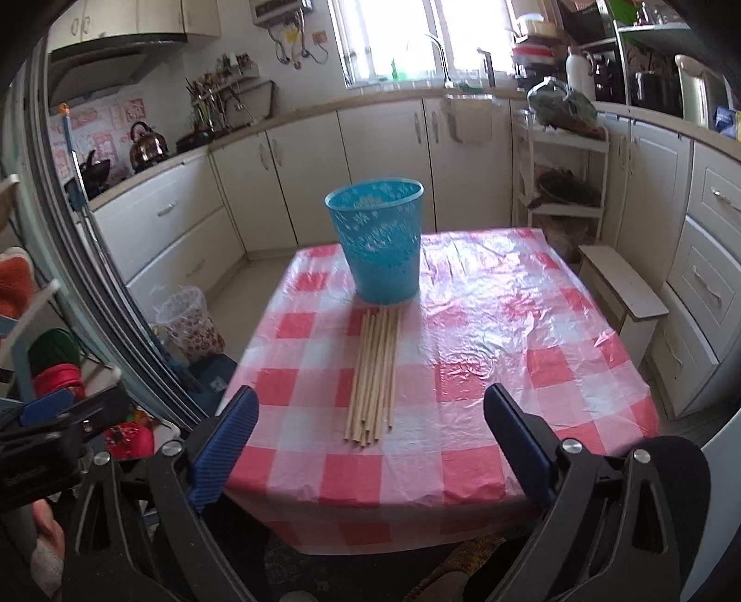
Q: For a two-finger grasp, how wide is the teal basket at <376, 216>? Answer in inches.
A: Looks like 3.9 in.
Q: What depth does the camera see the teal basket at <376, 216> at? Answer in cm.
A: Roughly 30.6 cm from the viewpoint.
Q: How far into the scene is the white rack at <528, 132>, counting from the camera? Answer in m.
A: I'd estimate 0.711 m.
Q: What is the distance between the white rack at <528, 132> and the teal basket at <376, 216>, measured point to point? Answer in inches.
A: About 32.5 in, straight-line.
